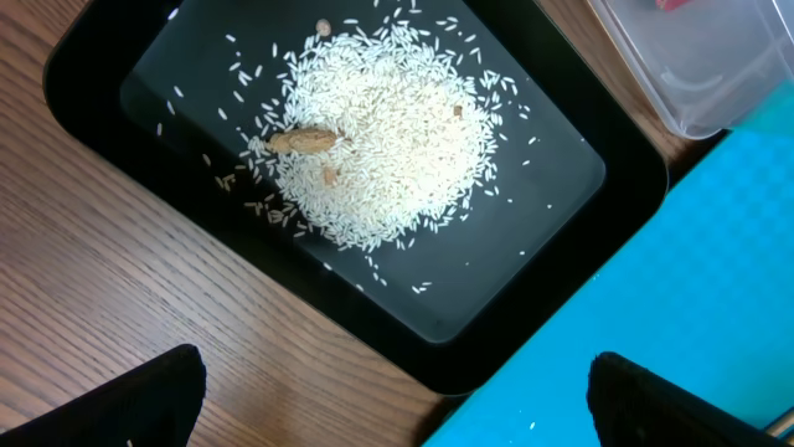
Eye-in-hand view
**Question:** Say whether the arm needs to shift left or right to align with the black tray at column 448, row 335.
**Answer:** Right

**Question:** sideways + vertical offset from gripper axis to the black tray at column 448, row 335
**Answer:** Right: 3.5 cm, down: 11.8 cm

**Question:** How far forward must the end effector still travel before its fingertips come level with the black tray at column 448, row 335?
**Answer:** 14.4 cm

